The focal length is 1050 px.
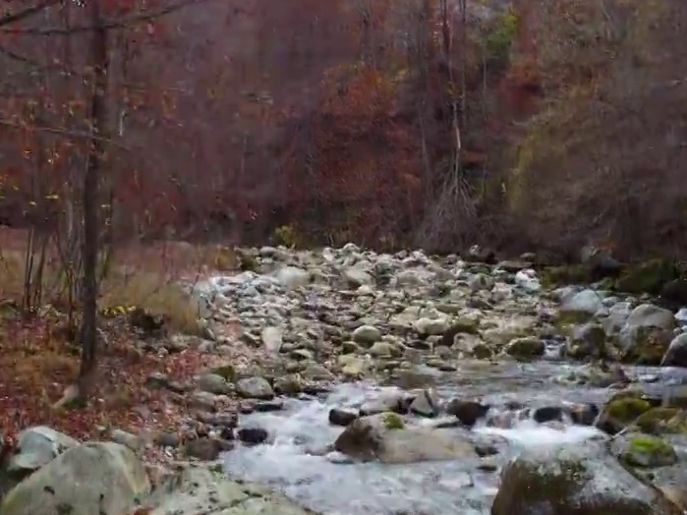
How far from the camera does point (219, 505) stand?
6.11 metres

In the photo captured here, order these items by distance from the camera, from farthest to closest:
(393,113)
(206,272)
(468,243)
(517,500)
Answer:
(393,113), (468,243), (206,272), (517,500)

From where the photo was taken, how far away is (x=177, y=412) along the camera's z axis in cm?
1034

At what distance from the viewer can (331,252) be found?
101ft

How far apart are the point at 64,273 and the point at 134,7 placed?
15.6 feet

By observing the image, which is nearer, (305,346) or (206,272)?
(305,346)

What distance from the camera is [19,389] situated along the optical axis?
9569mm

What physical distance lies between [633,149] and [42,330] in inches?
482

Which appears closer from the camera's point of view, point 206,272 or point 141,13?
point 141,13

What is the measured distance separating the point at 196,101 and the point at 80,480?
4.22 metres

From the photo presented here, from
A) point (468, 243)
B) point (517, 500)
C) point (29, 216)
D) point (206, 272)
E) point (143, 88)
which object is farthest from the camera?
point (468, 243)

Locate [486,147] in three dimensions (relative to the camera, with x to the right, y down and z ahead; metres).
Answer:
(4.58, -3.52, 33.60)

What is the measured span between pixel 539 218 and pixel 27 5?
2149 centimetres

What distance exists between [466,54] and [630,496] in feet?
101

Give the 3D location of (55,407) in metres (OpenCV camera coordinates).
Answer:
(-2.56, 1.33, 9.35)

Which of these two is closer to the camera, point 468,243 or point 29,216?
point 29,216

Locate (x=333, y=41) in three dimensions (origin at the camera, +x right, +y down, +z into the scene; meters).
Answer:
(-0.38, -8.39, 40.88)

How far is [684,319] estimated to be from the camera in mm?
18081

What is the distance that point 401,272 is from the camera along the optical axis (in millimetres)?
24412

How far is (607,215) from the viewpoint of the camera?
25.0 metres

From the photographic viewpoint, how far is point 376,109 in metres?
38.4

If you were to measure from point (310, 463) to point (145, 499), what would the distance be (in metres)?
3.09

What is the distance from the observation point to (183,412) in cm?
1039
